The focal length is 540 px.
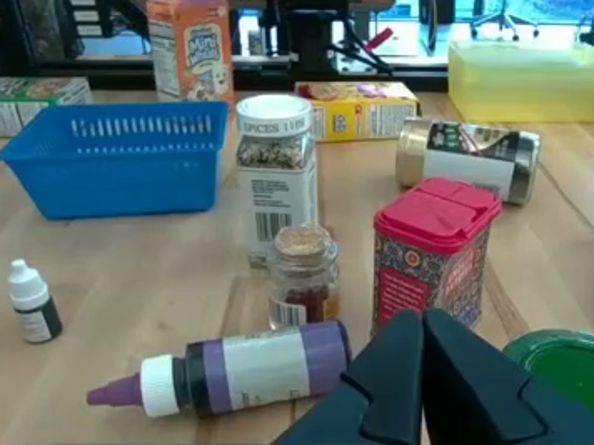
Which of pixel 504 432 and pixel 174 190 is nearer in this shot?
pixel 504 432

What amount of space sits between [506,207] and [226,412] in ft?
0.937

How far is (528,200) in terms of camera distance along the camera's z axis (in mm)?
437

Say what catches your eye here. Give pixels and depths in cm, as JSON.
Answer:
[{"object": "purple bottle", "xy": [241, 364], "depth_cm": 25.3}, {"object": "green-lidded jar", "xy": [581, 372], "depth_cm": 13.5}]

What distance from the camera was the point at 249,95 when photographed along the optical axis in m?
0.720

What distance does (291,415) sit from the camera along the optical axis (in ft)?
0.861

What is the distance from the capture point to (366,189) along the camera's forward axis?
1.546ft

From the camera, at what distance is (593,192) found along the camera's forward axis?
450 millimetres

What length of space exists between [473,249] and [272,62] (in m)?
0.536

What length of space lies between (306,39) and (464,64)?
0.205m

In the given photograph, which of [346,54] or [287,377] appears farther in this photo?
[346,54]

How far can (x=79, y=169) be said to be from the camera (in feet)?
1.357

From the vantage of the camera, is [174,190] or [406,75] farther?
[406,75]

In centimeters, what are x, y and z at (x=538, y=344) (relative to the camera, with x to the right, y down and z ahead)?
(6.8, 3.5, 14.5)

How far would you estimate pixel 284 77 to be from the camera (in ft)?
2.351

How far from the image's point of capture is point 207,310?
0.339 metres

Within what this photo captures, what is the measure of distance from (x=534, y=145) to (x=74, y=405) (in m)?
0.356

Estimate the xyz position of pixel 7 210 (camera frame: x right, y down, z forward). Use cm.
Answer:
(-22.3, -0.8, 46.2)
